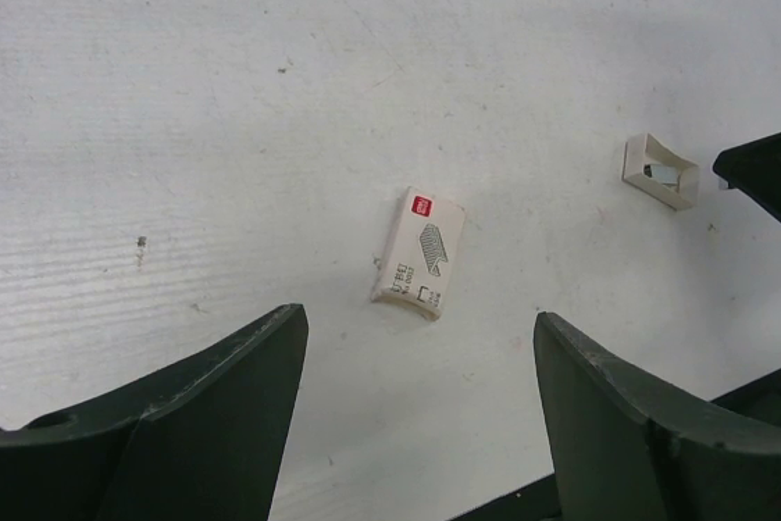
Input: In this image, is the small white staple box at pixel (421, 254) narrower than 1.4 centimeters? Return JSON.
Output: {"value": false}
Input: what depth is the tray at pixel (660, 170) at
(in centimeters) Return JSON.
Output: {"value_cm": 35}
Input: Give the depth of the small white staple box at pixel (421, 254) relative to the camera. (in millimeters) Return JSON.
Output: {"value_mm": 242}
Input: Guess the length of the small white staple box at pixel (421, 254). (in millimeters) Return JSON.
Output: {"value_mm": 51}
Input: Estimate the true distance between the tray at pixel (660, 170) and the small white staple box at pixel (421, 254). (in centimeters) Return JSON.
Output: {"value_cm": 19}
